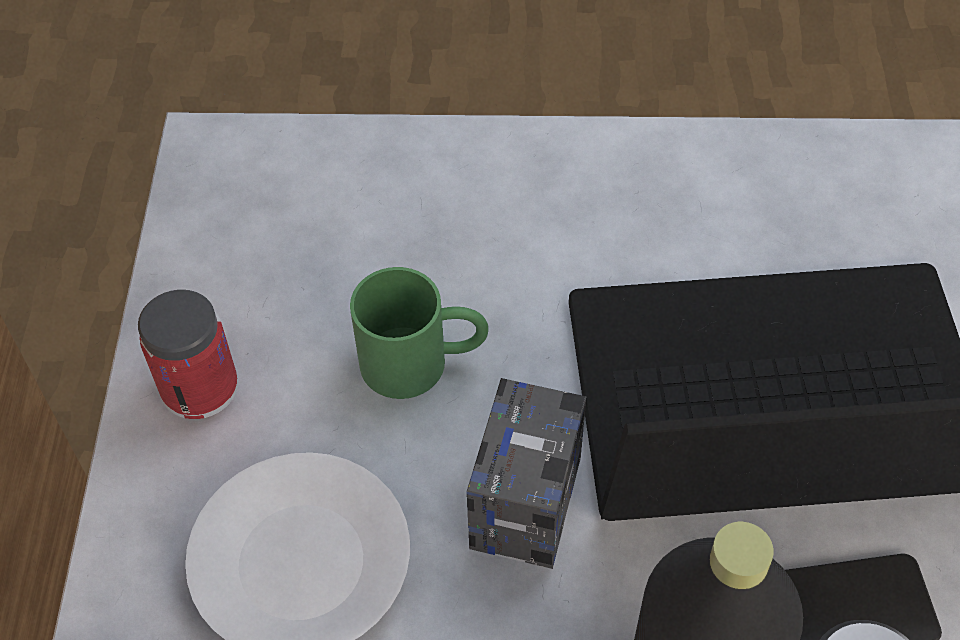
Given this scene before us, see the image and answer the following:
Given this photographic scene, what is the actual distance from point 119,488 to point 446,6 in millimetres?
1867

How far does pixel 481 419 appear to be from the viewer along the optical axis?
1.085 meters

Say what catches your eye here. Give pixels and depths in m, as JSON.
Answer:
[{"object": "box", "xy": [525, 472], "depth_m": 0.949}, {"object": "mug", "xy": [403, 314], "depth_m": 1.117}]

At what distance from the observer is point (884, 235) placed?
3.892 feet

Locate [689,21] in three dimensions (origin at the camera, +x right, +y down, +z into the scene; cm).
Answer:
(42.1, -60.0, 270.6)

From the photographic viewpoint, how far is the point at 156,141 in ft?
8.337

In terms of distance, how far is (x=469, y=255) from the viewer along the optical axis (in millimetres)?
1180

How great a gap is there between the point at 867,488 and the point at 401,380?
0.367 metres

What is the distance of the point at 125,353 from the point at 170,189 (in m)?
0.180

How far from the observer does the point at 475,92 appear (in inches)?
102.45

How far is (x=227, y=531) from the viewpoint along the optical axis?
3.345 feet

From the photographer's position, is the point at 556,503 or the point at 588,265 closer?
the point at 556,503

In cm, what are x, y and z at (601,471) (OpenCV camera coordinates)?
(9.4, 11.7, 104.3)

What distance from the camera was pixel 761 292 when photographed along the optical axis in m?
1.138

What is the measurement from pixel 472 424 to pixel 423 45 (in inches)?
67.67

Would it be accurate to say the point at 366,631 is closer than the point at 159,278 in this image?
Yes

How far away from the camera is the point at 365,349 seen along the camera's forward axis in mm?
1055

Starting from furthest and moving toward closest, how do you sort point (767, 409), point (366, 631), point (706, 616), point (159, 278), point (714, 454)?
point (159, 278) → point (767, 409) → point (366, 631) → point (714, 454) → point (706, 616)
